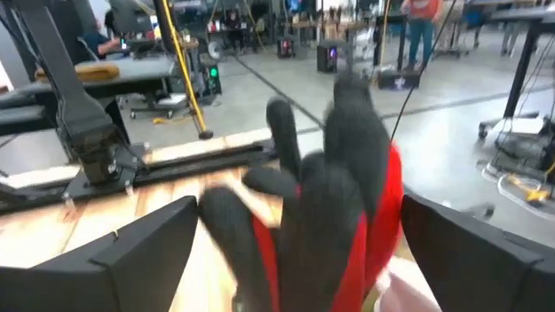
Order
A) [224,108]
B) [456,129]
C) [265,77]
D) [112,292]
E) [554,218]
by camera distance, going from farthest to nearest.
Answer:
[265,77], [224,108], [456,129], [554,218], [112,292]

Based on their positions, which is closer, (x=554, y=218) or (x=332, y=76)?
(x=554, y=218)

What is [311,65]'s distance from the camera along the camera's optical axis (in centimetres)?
593.2

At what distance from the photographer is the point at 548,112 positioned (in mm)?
2714

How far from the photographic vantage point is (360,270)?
0.102 m

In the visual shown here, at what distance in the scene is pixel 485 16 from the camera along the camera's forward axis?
567.2cm

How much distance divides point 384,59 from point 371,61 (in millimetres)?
271

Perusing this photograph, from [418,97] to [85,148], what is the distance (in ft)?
12.561

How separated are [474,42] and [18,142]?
778.8 cm

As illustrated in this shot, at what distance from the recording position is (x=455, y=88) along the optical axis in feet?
12.530

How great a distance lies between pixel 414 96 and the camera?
366.6 cm

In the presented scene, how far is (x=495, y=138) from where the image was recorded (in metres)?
2.343

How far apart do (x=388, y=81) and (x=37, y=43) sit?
421.7 centimetres

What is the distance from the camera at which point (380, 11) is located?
13.520ft

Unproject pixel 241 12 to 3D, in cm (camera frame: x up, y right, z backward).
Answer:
(309.2, -78.5, -617.9)

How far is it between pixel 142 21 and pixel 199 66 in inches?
45.84

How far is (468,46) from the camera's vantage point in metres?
5.873

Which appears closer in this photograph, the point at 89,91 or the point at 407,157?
the point at 89,91

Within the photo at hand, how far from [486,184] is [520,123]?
80.8 centimetres

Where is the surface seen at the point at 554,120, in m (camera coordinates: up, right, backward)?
(0.279, 2.154, -2.246)

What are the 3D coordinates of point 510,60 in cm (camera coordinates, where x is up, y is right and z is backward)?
(162.6, 396.6, -491.0)

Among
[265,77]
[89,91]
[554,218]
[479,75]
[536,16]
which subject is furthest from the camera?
[265,77]

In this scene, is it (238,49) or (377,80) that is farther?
(238,49)
